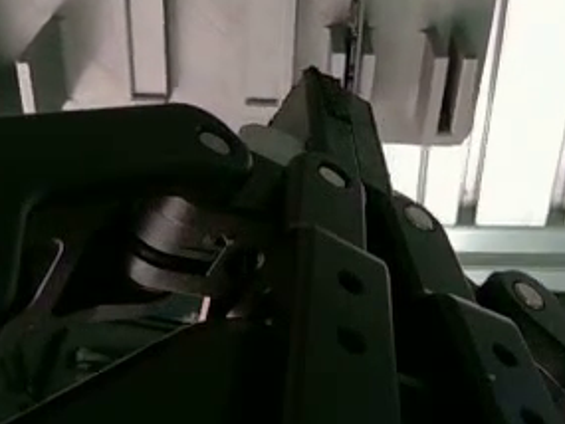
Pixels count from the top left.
> Is the spot at pixel 50,216 nearer the camera than the spot at pixel 0,16, or is it the reverse?
spot at pixel 50,216
> depth of the spot at pixel 203,34
Use centimeters.
29.1
> how far between the spot at pixel 343,331 and the spot at pixel 179,207
Use centimeters.
3.3
> Estimate depth: the spot at pixel 343,331. Use centimeters.
8.5
> Please give distance of the spot at pixel 50,216 from the spot at pixel 248,308. Use centimeters.
2.8
> how far apart the spot at pixel 203,34 and the spot at pixel 341,403
Use centimeters.
23.5
